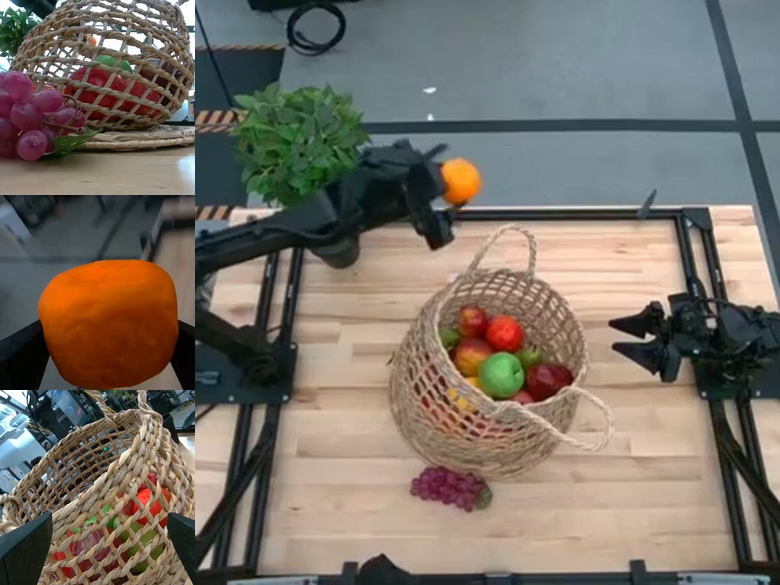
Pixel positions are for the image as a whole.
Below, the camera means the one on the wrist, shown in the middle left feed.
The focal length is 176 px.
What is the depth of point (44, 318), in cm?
8.2
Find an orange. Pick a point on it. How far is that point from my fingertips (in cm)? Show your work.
Where the fingertips would meet: pixel (110, 324), depth ≈ 11.0 cm
Orange: pixel (109, 322), depth ≈ 7.5 cm
Ahead = object depth − fingertip depth = 7.5 − 11.0 = -3.5 cm
Right of the fingertips ≈ -0.4 cm
Down from the fingertips ≈ -0.7 cm
Distance = √(ahead² + right² + down²) = √((-3.5)² + (-0.4)² + (-0.7)²) = 3.6 cm
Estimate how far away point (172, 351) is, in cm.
8.4
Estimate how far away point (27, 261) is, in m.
2.944
